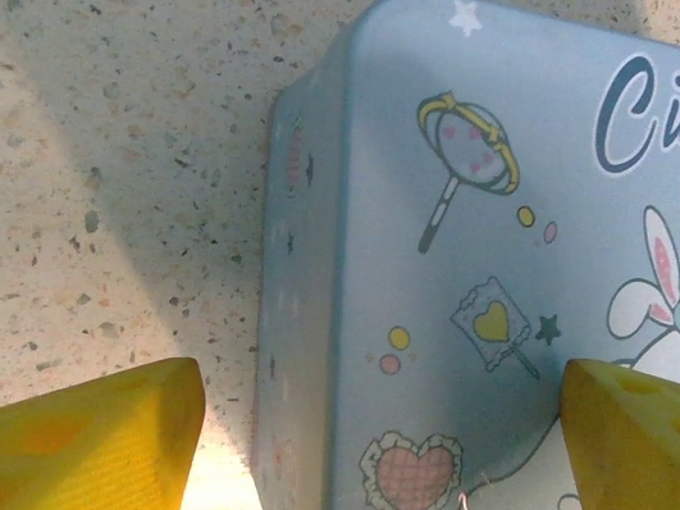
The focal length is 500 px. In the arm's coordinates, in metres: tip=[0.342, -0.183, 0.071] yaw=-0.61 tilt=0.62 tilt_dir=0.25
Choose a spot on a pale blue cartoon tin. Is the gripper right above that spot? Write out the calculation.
Pale blue cartoon tin: pixel (512, 192)
Spot straight below the gripper: (378, 387)
Offset right in the image ≈ 0.019 m
Offset up in the image ≈ 0.036 m
Image right, in the arm's axes = (cos(yaw), sin(yaw)) = (cos(-0.61), sin(-0.61)) = (0.820, -0.573)
Image up, in the arm's axes = (-sin(yaw), cos(yaw)) = (0.573, 0.820)
Move = offset right · image right + offset up · image up = 0.019 · (0.820, -0.573) + 0.036 · (0.573, 0.820) = (0.036, 0.019) m
Goal = tip + move = (0.342, -0.183) + (0.036, 0.019) = (0.378, -0.164) m
Length of the move = √(0.036² + 0.019²) = 0.041 m
Lined up (within 0.02 m)? 0.041 ≥ 0.02, so no
